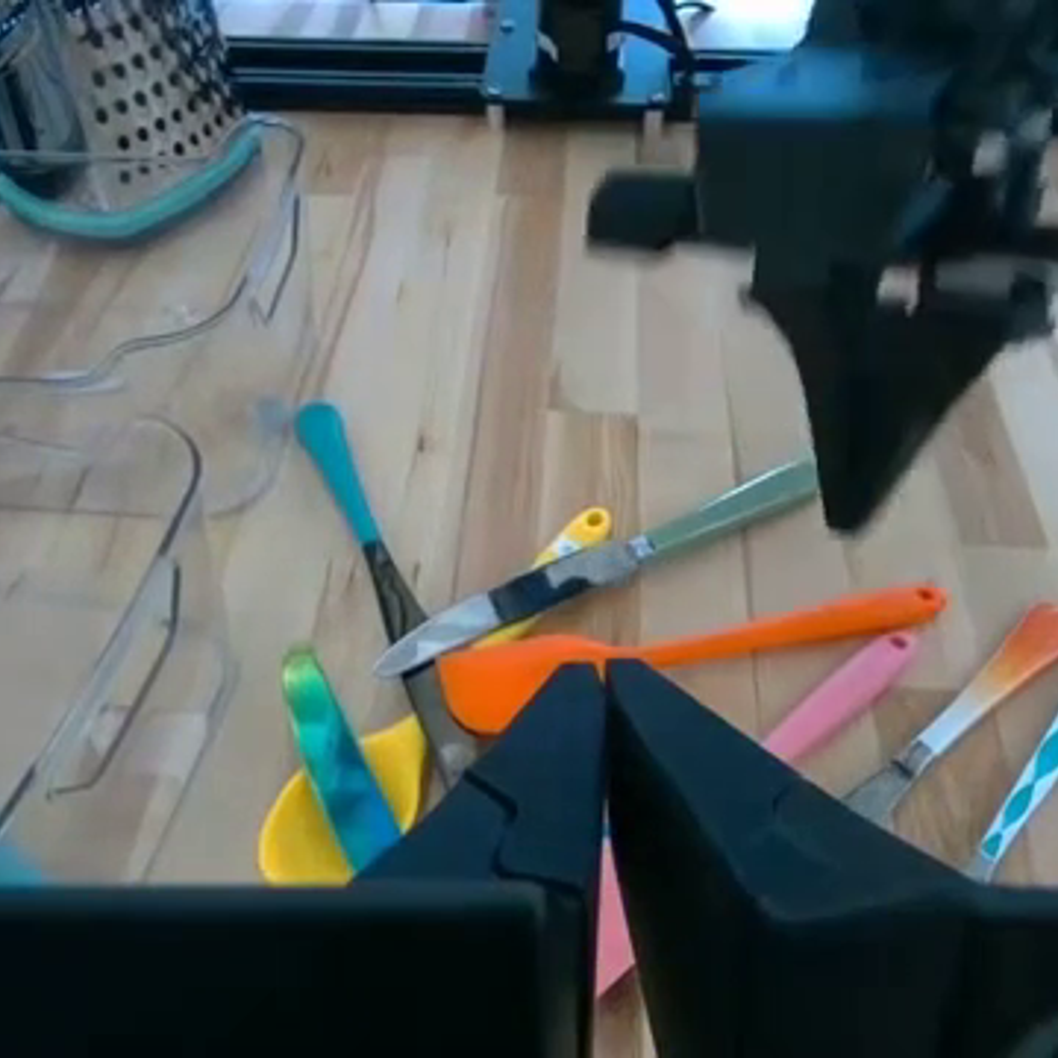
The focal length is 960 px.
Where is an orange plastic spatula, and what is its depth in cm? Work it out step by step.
Position in the image: (495, 677)
Edges: (447, 699), (945, 599)
Size in pixels = √((945 - 447)² + (699 - 599)²) = 508 px
Physical size ≈ 20.2 cm
Distance = focal length · physical size / size in pixels = 960 · 20.2 / 508 = 38.2 cm
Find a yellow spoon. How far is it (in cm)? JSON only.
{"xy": [298, 850], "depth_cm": 31.0}
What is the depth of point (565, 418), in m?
0.457
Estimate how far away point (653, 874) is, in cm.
8.1
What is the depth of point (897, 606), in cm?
37.7
